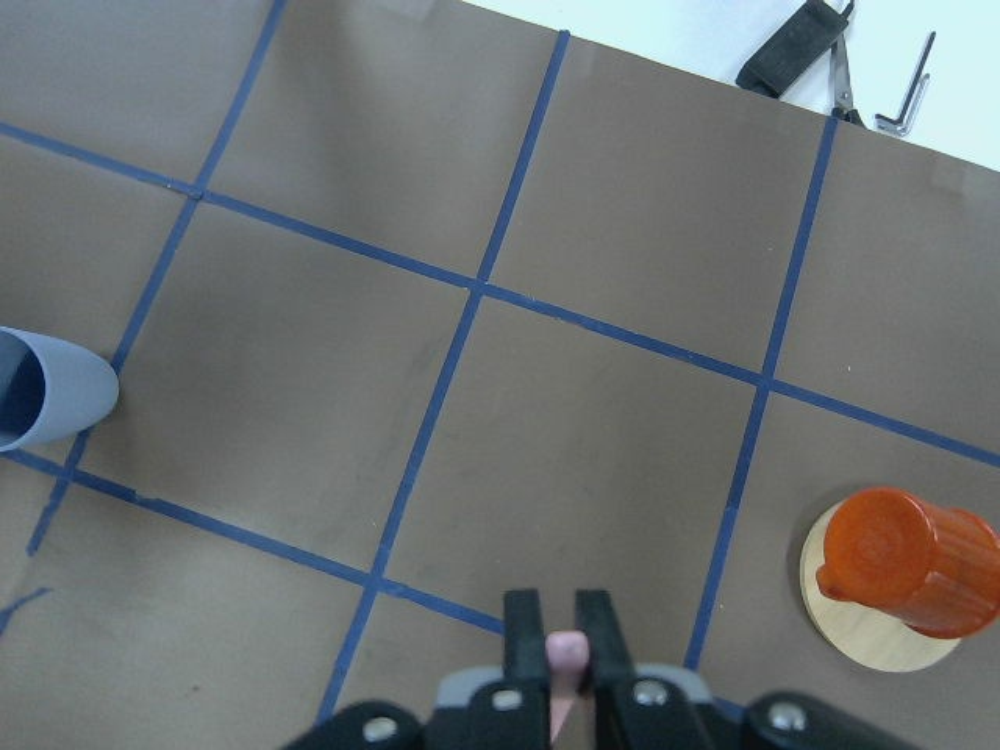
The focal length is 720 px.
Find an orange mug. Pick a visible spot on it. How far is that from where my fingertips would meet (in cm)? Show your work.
Where the fingertips would meet: pixel (558, 641), depth ≈ 16.0 cm
Orange mug: pixel (917, 561), depth ≈ 37.6 cm
Ahead = object depth − fingertip depth = 37.6 − 16.0 = 21.6 cm
Right of the fingertips ≈ 20.3 cm
Down from the fingertips ≈ 4.0 cm
Straight-line distance = √(ahead² + right² + down²) = √(21.6² + 20.3² + 4.0²) = 29.9 cm
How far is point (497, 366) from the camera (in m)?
0.564
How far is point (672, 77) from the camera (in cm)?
61.2
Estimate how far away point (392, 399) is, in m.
0.558
